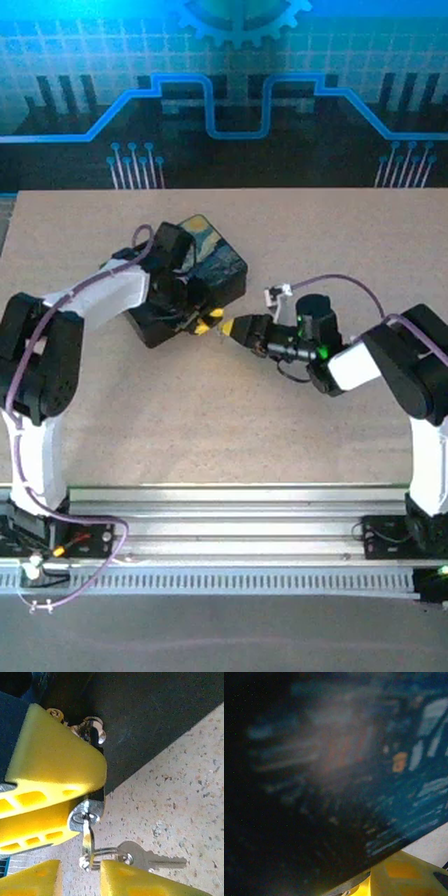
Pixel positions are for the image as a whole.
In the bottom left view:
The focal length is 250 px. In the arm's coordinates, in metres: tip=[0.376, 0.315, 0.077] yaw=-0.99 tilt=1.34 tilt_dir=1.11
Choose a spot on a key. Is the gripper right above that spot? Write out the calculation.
Key: pixel (153, 861)
Spot straight below the gripper: (207, 883)
Offset right in the picture ≈ 0.001 m
Offset up in the picture ≈ 0.007 m
Picture right, in the arm's axes = (cos(yaw), sin(yaw)) = (cos(-0.99), sin(-0.99)) = (0.549, -0.836)
Picture up, in the arm's axes = (-sin(yaw), cos(yaw)) = (0.836, 0.549)
Move = offset right × picture right + offset up × picture up = 0.001 × (0.549, -0.836) + 0.007 × (0.836, 0.549) = (0.006, 0.003) m
Target = tip + move = (0.376, 0.315) + (0.006, 0.003) = (0.382, 0.318) m
Length of the move = √(0.006² + 0.003²) = 0.007 m
Lined up (within 0.02 m)? 0.007 < 0.02, so yes
